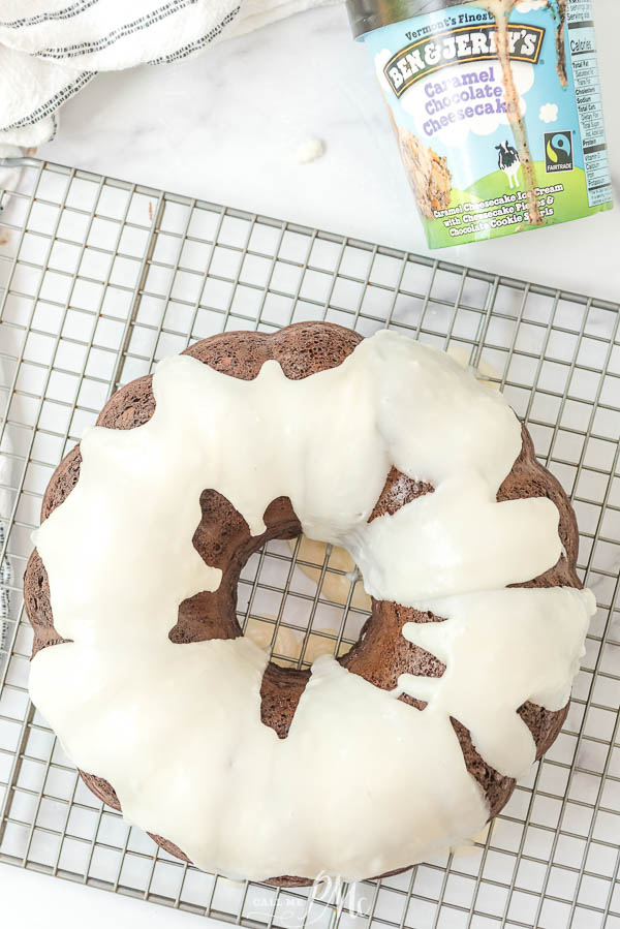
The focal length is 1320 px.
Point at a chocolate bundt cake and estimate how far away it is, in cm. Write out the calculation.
Pixel: (350, 711)
Opposite edges: (127, 814), (487, 389)
Apparent span = √((487 - 127)² + (814 - 389)²) = 557 px
True span ≈ 24.5 cm
Distance = focal length · true span / apparent span = 1320 · 24.5 / 557 = 58.1 cm
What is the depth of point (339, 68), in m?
0.69
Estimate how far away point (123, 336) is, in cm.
67.9
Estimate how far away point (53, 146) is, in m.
0.69
